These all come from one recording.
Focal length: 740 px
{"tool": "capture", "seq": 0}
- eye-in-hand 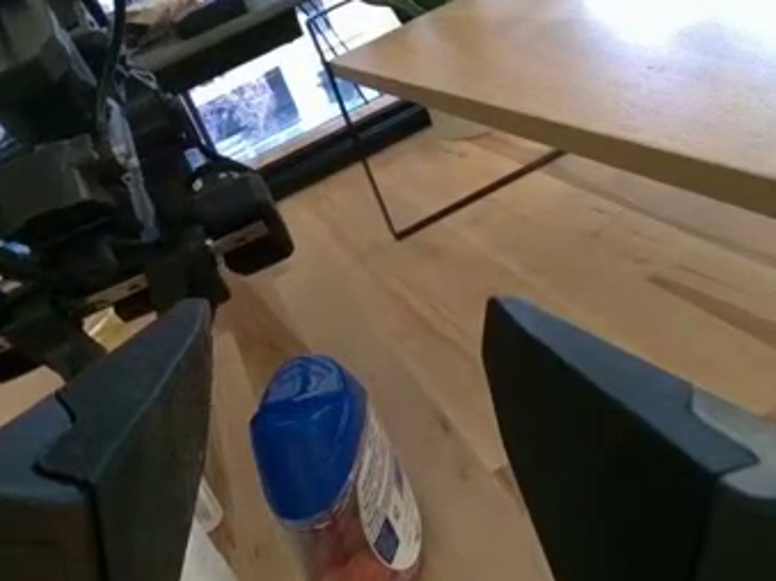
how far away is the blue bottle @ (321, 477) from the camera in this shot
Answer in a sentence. From the viewpoint of this photo, the blue bottle @ (321, 477) is 0.256 m away.
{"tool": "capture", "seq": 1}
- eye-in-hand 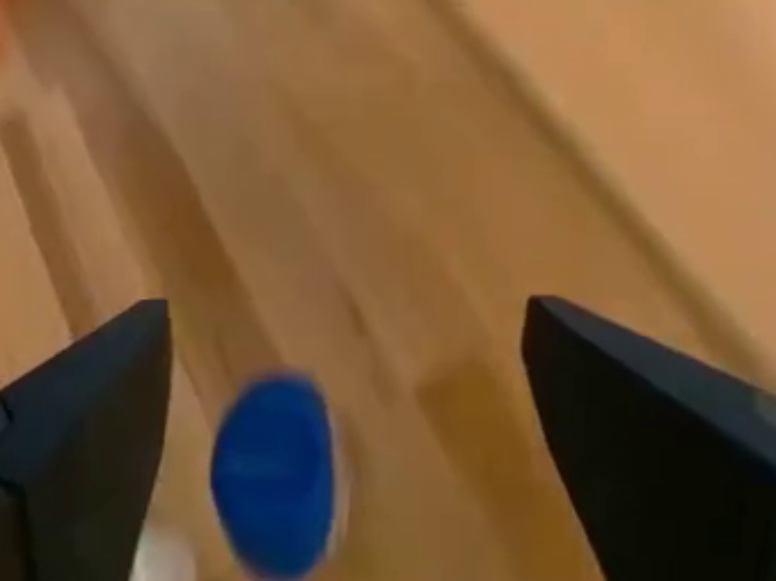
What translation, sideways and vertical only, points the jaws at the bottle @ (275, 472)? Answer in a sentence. Getting the TCP in line with the bottle @ (275, 472) takes 0.014 m left and 0.111 m down.
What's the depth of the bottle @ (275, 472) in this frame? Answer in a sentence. The distance between the lens and the bottle @ (275, 472) is 0.240 m.
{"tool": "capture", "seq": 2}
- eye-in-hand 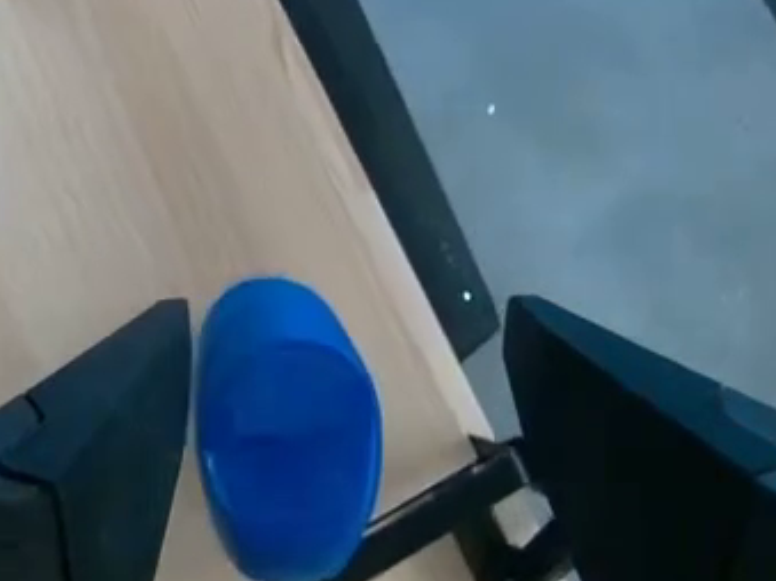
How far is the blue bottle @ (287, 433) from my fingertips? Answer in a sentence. Measured from the fingertips, the blue bottle @ (287, 433) is 0.052 m away.
